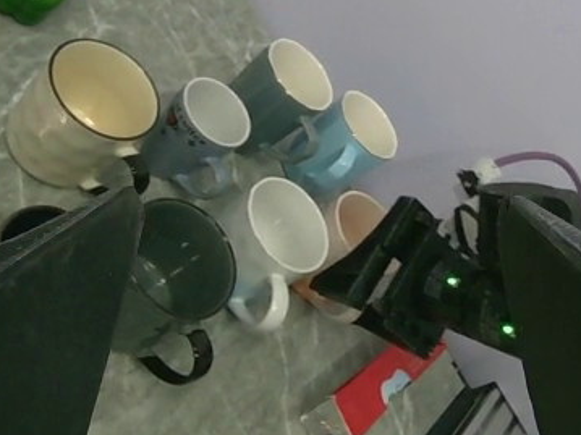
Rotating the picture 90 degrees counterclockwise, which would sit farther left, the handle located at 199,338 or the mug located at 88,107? the mug
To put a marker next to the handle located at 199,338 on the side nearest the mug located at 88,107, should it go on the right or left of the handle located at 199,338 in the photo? left
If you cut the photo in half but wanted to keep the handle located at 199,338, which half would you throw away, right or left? right
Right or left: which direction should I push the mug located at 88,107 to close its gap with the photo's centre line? right
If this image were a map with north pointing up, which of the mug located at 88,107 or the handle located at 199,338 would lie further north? the mug
